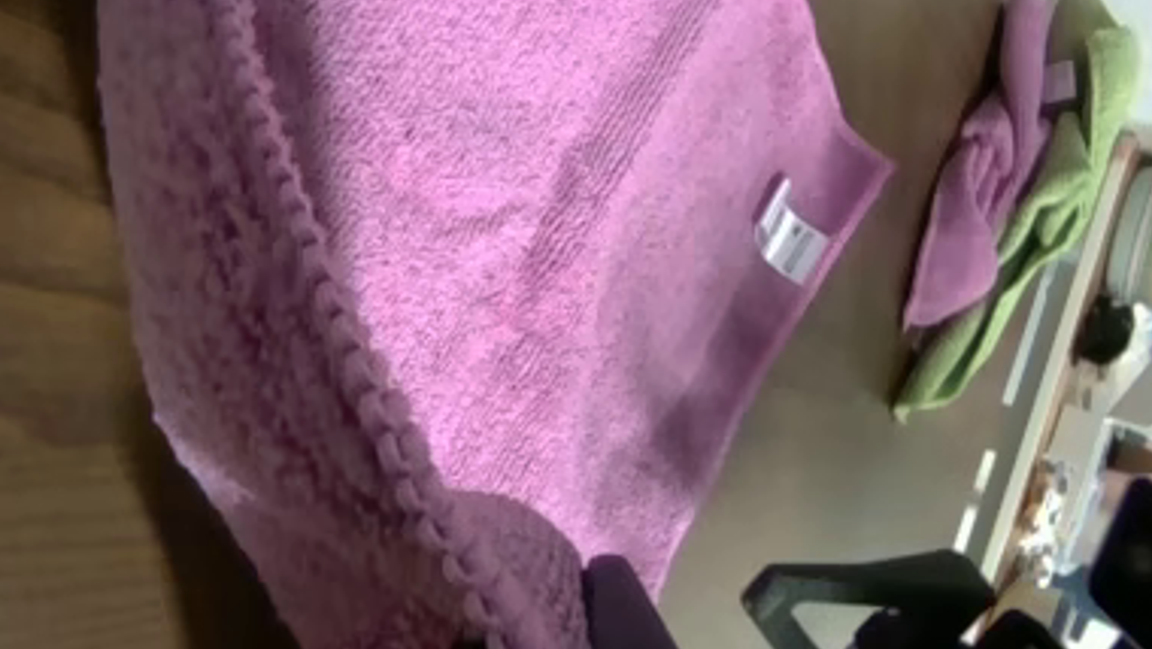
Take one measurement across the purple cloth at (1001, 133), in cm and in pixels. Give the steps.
True span ≈ 18.3 cm
Endpoints: (932, 321), (1049, 6)
Span in the image = sqrt((1049 - 932)^2 + (321 - 6)^2) = 336 px
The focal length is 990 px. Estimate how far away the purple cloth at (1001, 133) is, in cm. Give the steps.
Depth = focal length * true span / span in the image = 990 * 18.3 / 336 = 53.9 cm
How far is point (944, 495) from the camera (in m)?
0.855
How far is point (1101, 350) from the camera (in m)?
1.346
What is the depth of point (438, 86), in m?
0.201
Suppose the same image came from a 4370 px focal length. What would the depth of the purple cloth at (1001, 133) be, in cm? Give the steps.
Depth = focal length * true span / span in the image = 4370 * 18.3 / 336 = 238.0 cm
